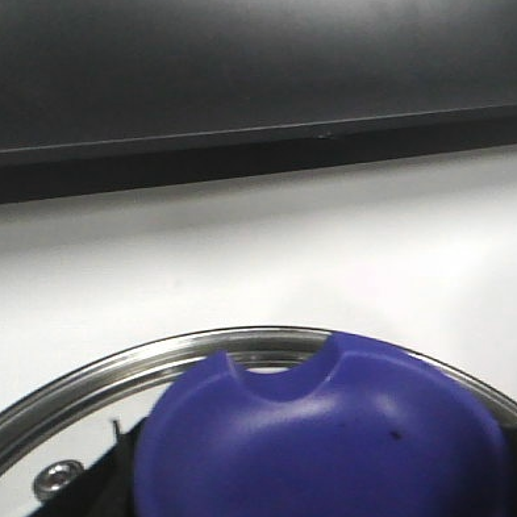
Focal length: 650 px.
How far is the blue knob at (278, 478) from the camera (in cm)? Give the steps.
True size ≈ 5.5 cm
Edge pixels: (134, 478), (511, 478)
Apparent size = 511 − 134 = 377 px
Depth = focal length × true size ÷ apparent size = 650 × 5.5 ÷ 377 = 9.5 cm
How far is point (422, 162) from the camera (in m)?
0.384
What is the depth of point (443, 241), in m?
0.412
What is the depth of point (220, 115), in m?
0.267
